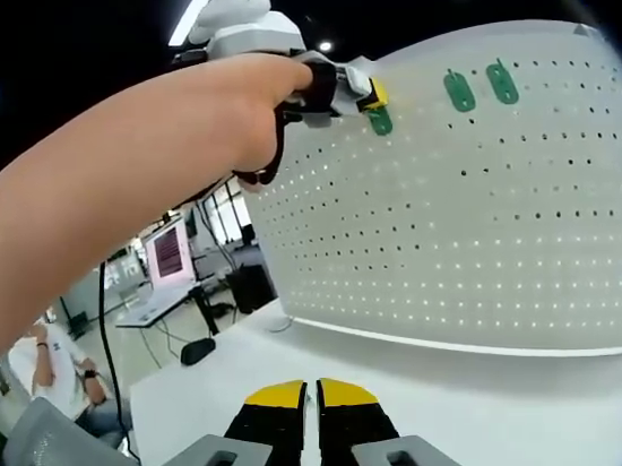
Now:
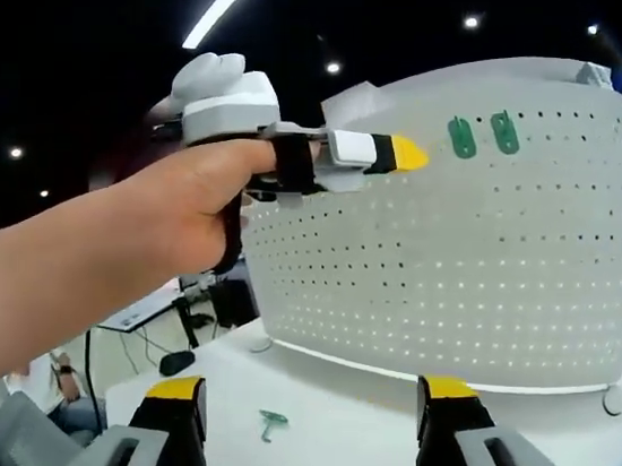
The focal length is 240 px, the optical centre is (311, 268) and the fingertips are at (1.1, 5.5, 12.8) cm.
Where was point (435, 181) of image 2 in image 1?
[438, 137]
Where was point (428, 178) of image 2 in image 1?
[430, 134]
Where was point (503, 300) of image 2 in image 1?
[521, 256]
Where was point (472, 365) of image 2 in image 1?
[495, 328]
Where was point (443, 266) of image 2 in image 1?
[456, 224]
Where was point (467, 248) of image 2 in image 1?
[478, 203]
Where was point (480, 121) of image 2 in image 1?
[475, 74]
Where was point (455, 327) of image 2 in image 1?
[474, 288]
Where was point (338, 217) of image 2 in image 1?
[345, 185]
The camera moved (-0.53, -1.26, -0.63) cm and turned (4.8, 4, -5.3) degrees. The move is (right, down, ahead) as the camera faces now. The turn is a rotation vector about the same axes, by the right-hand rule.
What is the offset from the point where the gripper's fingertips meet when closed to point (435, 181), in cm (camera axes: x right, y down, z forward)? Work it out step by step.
Match in image 1: (438, 137)
Lens distortion: too large to triangulate
Depth by eye ≈ 22.5 cm
Right of the camera ≈ 13.7 cm
Down from the camera ≈ -9.6 cm
Offset = (right, down, depth) − fingertips = (13.7, -9.6, 22.5) − (1.1, 5.5, 12.8) = (12.6, -15.1, 9.7) cm
Between the fingers? no
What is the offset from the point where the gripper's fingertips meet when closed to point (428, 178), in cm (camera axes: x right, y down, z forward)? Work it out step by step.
Match in image 1: (430, 134)
Lens distortion: too large to triangulate
Depth by eye ≈ 23.0 cm
Right of the camera ≈ 13.0 cm
Down from the camera ≈ -10.1 cm
Offset = (right, down, depth) − fingertips = (13.0, -10.1, 23.0) − (1.1, 5.5, 12.8) = (11.9, -15.6, 10.2) cm
Between the fingers? no
